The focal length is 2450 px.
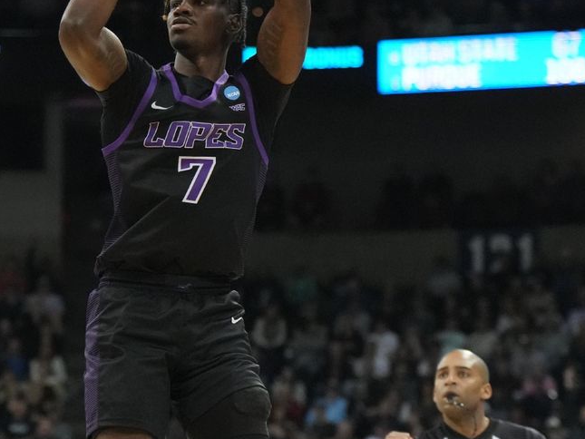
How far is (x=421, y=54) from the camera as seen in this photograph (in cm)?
2935

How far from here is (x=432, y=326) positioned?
99.8 ft

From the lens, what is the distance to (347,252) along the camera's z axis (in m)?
36.4

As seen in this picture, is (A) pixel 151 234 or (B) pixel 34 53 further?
(B) pixel 34 53

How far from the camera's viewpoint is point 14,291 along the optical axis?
108 feet

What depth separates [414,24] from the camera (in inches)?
1205

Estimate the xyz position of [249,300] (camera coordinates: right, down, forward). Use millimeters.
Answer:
(-573, 1091, 32941)

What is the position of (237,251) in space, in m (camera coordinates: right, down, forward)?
(-0.16, 0.09, 6.87)

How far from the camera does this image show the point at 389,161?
39093 millimetres

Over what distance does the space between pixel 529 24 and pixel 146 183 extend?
75.6ft

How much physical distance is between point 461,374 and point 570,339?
17.3m

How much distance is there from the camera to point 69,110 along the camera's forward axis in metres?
38.6

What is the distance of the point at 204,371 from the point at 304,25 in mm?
1103

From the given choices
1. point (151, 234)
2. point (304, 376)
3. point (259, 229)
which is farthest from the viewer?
point (259, 229)

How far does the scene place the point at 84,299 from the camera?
35.8 m

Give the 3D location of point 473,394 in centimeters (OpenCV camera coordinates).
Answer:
(86, 83, 1164)

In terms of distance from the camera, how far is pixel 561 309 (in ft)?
101

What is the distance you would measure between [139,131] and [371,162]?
32.3 meters

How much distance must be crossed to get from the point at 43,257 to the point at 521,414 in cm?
1174

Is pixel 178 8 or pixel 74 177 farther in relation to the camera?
pixel 74 177

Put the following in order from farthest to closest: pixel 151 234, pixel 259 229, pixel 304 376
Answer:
pixel 259 229
pixel 304 376
pixel 151 234

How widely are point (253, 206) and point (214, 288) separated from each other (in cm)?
29

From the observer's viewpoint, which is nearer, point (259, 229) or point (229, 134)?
point (229, 134)
